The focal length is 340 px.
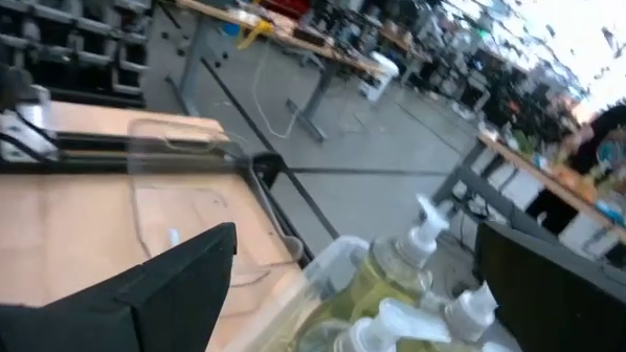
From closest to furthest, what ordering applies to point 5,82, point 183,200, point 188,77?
point 5,82, point 183,200, point 188,77

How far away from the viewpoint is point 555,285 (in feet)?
0.237

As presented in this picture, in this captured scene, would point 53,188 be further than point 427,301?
Yes

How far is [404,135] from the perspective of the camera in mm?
4439

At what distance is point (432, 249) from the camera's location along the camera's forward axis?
0.894 ft

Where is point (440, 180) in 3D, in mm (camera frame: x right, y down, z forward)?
(1411, 53, 3690)

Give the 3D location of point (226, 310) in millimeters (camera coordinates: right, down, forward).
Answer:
(-103, 162, 405)

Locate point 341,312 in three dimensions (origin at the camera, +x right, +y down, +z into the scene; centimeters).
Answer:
(2.7, 12.8, 31.4)

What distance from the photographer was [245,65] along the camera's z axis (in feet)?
12.926

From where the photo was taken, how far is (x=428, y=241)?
271mm

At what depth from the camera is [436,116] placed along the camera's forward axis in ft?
17.885

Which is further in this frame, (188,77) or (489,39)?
(489,39)

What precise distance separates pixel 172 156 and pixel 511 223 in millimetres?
2479

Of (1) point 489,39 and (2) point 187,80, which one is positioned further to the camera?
(1) point 489,39

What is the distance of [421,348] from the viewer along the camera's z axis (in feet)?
0.802

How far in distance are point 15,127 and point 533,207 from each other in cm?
326.7

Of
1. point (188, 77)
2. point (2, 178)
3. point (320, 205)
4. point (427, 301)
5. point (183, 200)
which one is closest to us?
point (427, 301)

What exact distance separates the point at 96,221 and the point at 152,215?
0.067m

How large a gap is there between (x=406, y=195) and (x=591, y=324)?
10.033 ft

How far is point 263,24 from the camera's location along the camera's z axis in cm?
211.8

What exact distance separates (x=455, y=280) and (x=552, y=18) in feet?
12.568

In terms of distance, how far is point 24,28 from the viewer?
1.622 meters

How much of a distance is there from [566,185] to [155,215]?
2.481m
